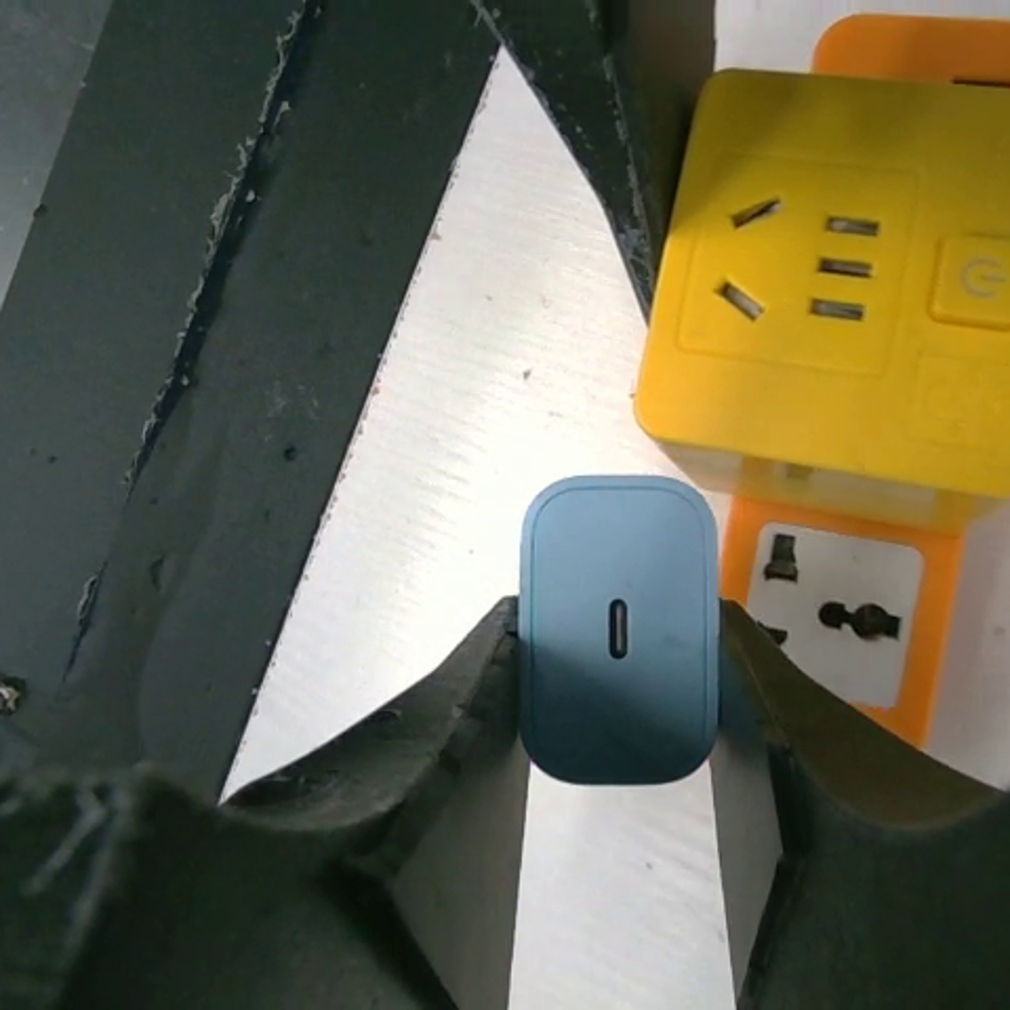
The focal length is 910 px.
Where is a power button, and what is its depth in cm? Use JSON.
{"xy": [985, 264], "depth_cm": 12.5}
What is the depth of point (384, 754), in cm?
8.4
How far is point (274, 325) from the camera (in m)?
0.256
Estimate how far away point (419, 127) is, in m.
0.247
